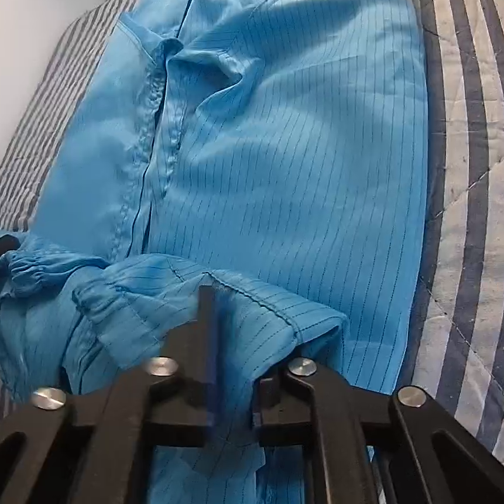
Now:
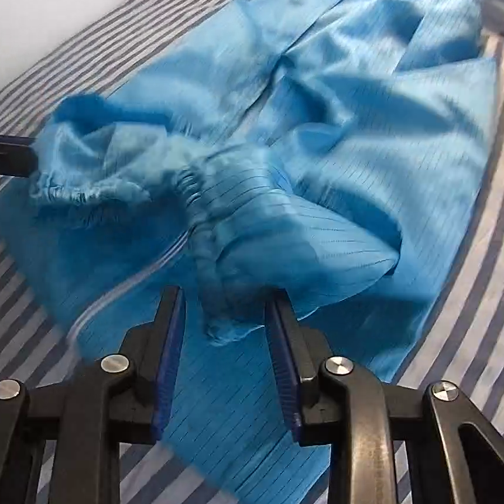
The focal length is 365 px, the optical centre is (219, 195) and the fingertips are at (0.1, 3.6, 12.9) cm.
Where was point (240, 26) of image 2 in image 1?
[127, 41]
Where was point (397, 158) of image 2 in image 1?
[315, 70]
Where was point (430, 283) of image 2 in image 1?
[407, 186]
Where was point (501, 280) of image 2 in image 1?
[502, 135]
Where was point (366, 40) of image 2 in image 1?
out of view
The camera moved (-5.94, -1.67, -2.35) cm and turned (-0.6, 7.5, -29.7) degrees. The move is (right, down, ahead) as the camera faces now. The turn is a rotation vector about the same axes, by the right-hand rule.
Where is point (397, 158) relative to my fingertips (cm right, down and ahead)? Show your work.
In image 1: (315, 70)
Lens distortion: too large to triangulate
Estimated depth ≈ 20.8 cm
Right of the camera ≈ 11.2 cm
Down from the camera ≈ -2.3 cm
From the fingertips = (right, down, depth) - fingertips = (11.2, -2.3, 20.8) - (0.1, 3.6, 12.9) = (11.1, -5.9, 7.9) cm
Between the fingers? no
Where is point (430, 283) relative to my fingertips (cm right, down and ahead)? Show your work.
In image 1: (407, 186)
Lens distortion: too large to triangulate
Estimated depth ≈ 15.4 cm
Right of the camera ≈ 10.4 cm
Down from the camera ≈ 4.3 cm
From the fingertips = (right, down, depth) - fingertips = (10.4, 4.3, 15.4) - (0.1, 3.6, 12.9) = (10.3, 0.7, 2.5) cm
Between the fingers? no
